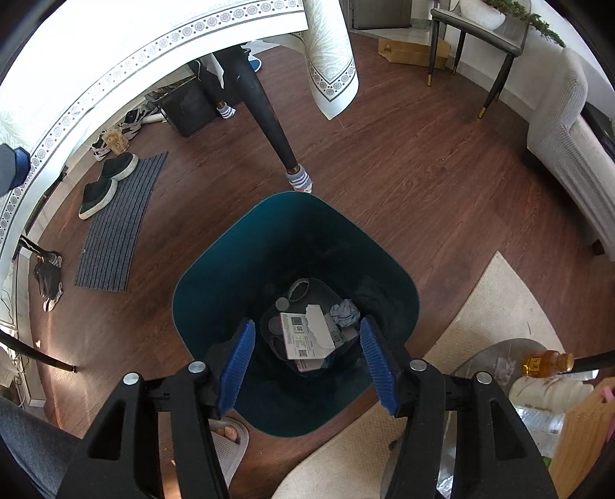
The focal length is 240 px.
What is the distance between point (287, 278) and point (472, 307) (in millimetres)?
445

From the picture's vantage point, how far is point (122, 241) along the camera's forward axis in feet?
2.062

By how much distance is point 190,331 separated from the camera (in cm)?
24.5

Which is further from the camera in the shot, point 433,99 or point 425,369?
point 433,99

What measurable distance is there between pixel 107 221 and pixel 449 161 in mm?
1259

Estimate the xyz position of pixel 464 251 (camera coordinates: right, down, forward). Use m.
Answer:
(0.406, -0.018, 0.510)

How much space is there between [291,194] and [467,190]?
1.976 feet

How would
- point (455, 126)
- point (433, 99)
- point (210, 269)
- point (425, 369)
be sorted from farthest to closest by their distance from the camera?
1. point (433, 99)
2. point (455, 126)
3. point (210, 269)
4. point (425, 369)

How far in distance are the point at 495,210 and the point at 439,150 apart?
0.269 m

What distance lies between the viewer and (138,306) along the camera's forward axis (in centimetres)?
54.0

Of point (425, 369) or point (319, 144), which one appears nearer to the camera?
point (425, 369)

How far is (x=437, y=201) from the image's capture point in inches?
22.33

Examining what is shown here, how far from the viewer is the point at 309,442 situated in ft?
1.293

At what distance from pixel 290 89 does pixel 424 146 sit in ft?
2.007

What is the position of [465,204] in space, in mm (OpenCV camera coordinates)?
(456, -158, 557)

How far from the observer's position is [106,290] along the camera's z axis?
571mm

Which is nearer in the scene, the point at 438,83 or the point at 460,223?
the point at 460,223

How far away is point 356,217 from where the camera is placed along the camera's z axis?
57.0cm

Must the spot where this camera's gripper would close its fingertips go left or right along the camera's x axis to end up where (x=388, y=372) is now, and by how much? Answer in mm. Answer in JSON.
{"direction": "right", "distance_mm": 28}

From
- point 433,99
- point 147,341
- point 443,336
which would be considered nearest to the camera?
point 443,336

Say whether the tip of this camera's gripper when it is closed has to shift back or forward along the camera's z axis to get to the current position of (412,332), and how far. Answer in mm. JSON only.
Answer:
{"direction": "forward", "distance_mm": 71}

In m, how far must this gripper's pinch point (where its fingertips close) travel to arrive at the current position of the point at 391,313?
0.198

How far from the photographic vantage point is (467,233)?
1.724 ft

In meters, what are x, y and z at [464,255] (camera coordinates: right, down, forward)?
(0.401, -0.009, 0.507)

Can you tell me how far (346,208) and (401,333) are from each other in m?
0.408

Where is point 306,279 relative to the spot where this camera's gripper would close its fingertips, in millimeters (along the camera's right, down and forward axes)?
(-2, 8, 378)

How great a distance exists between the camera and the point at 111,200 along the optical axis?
716 millimetres
